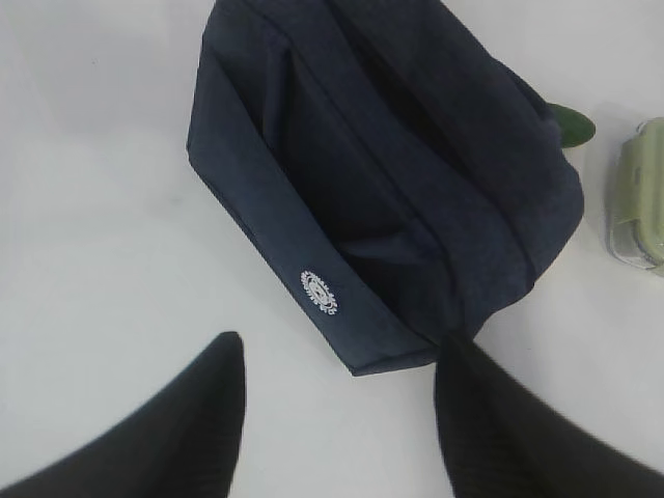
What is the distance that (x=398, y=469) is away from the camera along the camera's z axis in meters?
0.37

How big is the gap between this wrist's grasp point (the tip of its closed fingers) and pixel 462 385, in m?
0.03

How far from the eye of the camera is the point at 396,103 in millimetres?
266

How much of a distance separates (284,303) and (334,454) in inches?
4.46

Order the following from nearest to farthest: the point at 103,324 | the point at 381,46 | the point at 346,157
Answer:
the point at 346,157, the point at 381,46, the point at 103,324

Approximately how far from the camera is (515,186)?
0.833 feet

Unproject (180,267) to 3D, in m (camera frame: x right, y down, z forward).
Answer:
(-0.112, 0.026, 0.377)

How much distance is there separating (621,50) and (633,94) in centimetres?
5.4

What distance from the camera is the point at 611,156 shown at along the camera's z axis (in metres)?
0.51

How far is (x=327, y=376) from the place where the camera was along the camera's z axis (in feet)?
1.25

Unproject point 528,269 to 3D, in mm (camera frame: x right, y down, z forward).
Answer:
(96, 18, 251)

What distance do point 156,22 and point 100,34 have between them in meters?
0.04

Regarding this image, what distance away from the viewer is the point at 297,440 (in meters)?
0.36

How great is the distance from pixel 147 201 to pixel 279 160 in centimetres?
14.9

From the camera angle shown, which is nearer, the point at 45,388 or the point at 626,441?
the point at 45,388

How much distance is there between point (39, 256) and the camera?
35.6cm

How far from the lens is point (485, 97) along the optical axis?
0.853ft

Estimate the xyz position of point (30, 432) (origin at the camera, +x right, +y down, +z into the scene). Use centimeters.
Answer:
(-19.0, 12.6, 32.5)

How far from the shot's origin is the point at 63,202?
370mm

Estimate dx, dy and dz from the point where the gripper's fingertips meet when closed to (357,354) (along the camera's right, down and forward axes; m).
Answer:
(0.015, 0.052, 0.230)

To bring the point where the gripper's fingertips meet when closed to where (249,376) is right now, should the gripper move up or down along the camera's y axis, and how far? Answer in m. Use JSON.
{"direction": "down", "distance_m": 0.071}

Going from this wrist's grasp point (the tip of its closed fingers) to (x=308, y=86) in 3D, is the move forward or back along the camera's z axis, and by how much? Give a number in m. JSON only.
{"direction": "forward", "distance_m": 0.109}

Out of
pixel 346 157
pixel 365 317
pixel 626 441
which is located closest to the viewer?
pixel 346 157

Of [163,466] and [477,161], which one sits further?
[477,161]

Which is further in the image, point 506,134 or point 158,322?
point 158,322

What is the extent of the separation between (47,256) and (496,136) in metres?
0.30

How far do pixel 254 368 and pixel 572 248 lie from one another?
304mm
